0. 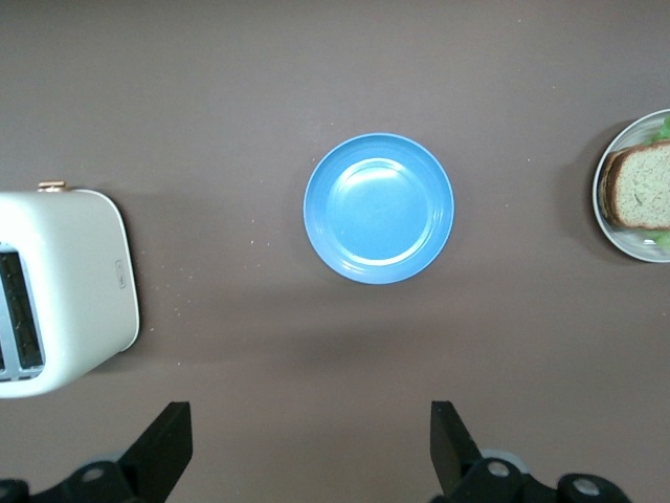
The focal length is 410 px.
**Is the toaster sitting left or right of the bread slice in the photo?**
left

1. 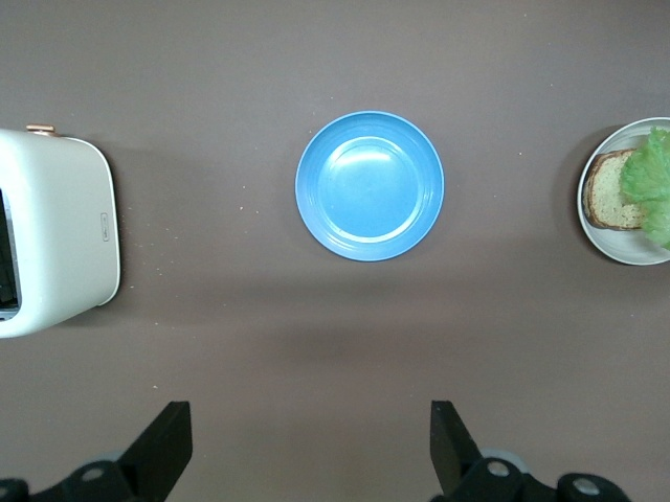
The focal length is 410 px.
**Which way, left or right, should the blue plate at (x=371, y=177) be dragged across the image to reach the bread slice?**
right

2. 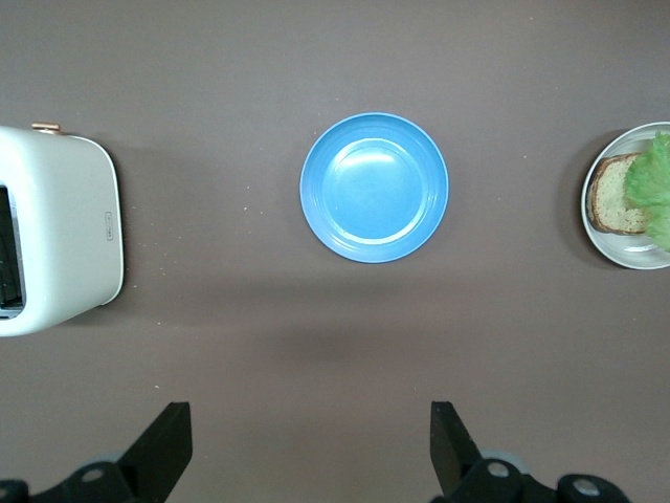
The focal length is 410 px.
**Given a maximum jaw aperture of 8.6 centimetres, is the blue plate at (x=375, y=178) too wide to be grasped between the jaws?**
yes

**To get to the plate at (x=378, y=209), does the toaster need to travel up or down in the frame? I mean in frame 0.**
up

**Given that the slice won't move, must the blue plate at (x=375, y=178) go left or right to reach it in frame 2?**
right

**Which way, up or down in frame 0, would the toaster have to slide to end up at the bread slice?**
up

